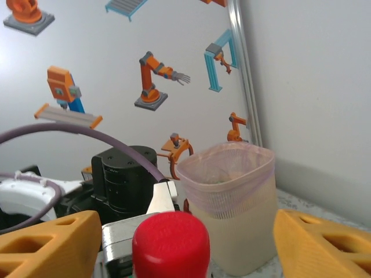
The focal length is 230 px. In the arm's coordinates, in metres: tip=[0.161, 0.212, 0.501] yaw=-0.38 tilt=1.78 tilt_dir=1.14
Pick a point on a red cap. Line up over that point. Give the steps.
Red cap: at (171, 244)
Spot straight below the gripper: (189, 228)
Gap right in the picture ≈ -0.007 m
Gap up in the picture ≈ -0.007 m
Picture right, in the arm's axes = (cos(yaw), sin(yaw)) = (cos(-0.38), sin(-0.38)) = (0.929, -0.371)
Picture up, in the arm's axes = (-sin(yaw), cos(yaw)) = (0.371, 0.929)
Move = gap right * picture right + gap up * picture up = -0.007 * (0.929, -0.371) + (-0.007) * (0.371, 0.929) = (-0.009, -0.004) m
Target = tip + move = (0.161, 0.212) + (-0.009, -0.004) = (0.152, 0.208) m
Length of the move = sqrt((-0.009)^2 + (-0.004)^2) = 0.010 m
Lined up to begin with (within 0.02 m)? 0.010 < 0.02, so yes
